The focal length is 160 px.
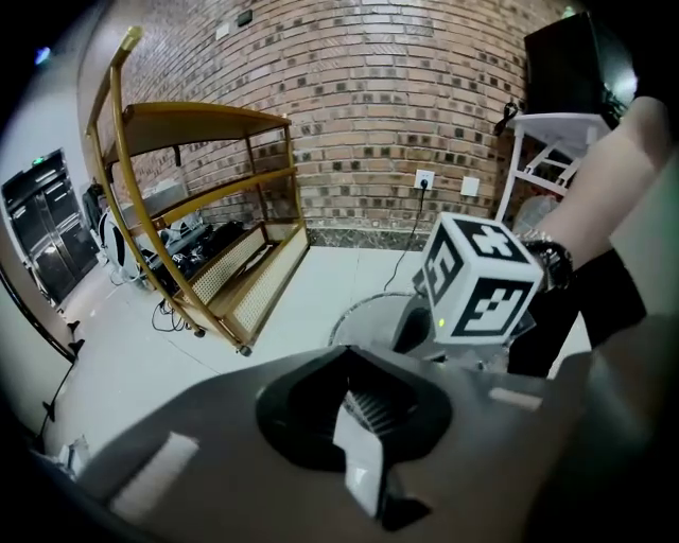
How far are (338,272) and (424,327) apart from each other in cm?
57.8

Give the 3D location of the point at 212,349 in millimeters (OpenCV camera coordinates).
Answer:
(-468, 288, 445)

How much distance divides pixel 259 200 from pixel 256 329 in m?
0.682

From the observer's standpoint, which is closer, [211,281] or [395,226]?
[211,281]

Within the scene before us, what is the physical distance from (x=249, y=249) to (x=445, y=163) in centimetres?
105.6

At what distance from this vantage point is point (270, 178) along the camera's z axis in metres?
0.485

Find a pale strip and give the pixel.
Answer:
[361, 456]

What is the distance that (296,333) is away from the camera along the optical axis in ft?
1.674

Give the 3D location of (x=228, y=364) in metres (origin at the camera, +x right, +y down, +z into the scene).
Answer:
(-0.373, 0.309, 0.410)

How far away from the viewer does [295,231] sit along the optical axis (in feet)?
2.378

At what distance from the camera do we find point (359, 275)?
73.3cm

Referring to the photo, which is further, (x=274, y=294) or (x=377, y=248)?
(x=377, y=248)

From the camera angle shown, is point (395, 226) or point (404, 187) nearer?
point (404, 187)

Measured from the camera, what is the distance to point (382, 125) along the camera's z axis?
21.08 inches

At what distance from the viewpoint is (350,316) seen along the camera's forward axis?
0.883ft

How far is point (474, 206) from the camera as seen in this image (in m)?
0.657

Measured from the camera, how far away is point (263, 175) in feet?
1.489

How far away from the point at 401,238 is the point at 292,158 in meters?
0.682
